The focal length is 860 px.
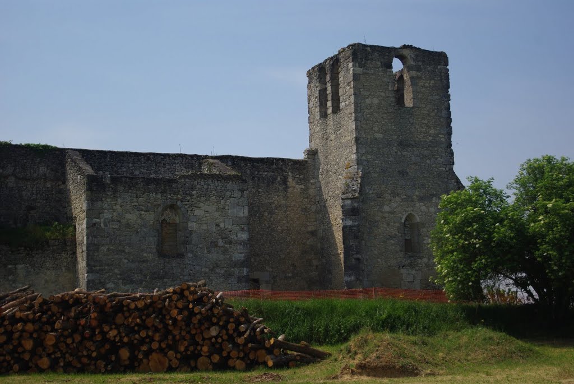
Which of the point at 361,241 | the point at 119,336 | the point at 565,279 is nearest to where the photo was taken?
the point at 119,336

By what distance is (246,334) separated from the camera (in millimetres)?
17188

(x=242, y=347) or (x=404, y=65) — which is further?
(x=404, y=65)

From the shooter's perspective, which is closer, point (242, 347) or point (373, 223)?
point (242, 347)

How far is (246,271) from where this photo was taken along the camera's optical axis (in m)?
24.9

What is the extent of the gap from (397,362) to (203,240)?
9.41 meters

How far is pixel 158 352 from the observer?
55.2 feet

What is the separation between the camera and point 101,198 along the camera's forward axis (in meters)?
23.7

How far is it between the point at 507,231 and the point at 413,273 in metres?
5.00

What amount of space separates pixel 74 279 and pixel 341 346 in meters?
8.96

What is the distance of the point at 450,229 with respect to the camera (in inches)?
875

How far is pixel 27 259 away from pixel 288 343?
9.67 meters

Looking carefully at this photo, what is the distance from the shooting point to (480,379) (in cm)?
1620

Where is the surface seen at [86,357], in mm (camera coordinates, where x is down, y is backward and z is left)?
(3201, -16594, 3890)

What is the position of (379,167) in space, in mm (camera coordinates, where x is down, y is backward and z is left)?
(-746, -25922, -2789)

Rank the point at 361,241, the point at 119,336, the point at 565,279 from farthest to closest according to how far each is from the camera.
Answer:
the point at 361,241
the point at 565,279
the point at 119,336

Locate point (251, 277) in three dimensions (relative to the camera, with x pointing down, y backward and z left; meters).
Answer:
(2.66, -26.75, 1.09)

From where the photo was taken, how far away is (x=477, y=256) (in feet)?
71.0

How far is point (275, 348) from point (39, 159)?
478 inches

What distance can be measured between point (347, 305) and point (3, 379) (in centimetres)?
882

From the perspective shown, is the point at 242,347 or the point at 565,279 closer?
the point at 242,347

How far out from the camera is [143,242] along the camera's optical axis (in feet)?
78.9

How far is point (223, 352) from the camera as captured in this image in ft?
56.2
